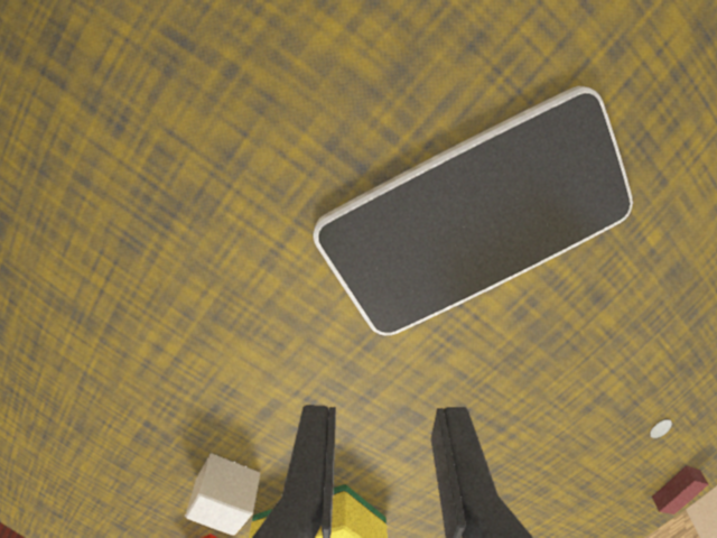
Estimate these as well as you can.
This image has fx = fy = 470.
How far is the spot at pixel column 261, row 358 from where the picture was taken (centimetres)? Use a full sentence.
In camera coordinates, the spot at pixel column 261, row 358 has a depth of 25.2 cm.
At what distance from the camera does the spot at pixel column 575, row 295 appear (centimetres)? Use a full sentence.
The z-distance from the camera to the spot at pixel column 575, row 295 is 23.4 cm.
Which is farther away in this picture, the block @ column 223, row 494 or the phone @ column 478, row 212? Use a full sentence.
Comparing the block @ column 223, row 494 with the phone @ column 478, row 212, the object at greater depth is the block.
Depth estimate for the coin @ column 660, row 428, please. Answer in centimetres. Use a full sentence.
In camera coordinates, the coin @ column 660, row 428 has a depth of 28.8 cm.
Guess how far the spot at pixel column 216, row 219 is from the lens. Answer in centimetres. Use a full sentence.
The photo places the spot at pixel column 216, row 219 at a depth of 21.3 cm.
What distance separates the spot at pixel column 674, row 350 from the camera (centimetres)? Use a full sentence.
The spot at pixel column 674, row 350 has a depth from the camera of 25.5 cm.
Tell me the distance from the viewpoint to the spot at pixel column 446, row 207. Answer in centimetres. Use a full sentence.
Measured from the camera, the spot at pixel column 446, row 207 is 20.3 cm away.
